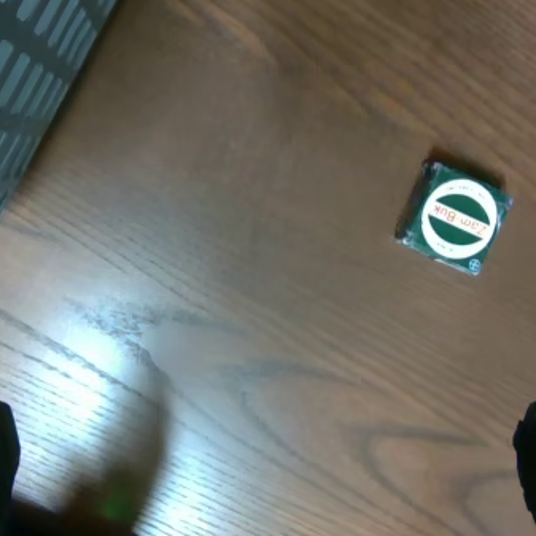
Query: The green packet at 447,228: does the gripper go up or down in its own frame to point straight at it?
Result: Down
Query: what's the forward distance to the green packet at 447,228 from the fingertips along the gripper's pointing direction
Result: 26.3 centimeters
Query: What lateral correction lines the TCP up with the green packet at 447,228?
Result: Right 13.0 centimeters
